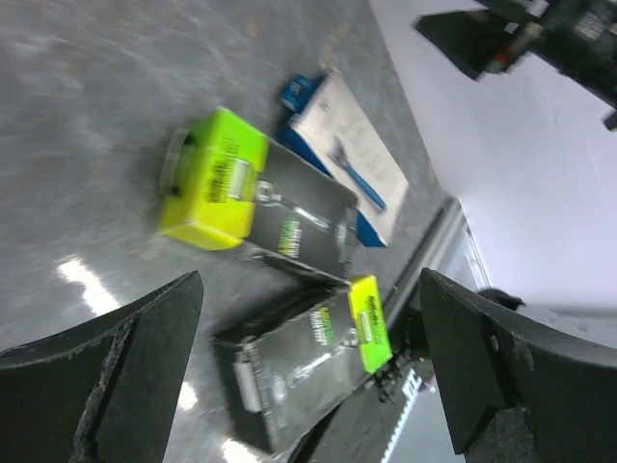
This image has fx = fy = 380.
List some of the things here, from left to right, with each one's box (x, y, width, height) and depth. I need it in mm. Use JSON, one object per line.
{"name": "black box", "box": [160, 108, 198, 175], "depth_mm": 287}
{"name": "black box", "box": [214, 277, 177, 176], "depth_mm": 310}
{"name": "blue fork", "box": [329, 139, 58, 71], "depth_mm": 423}

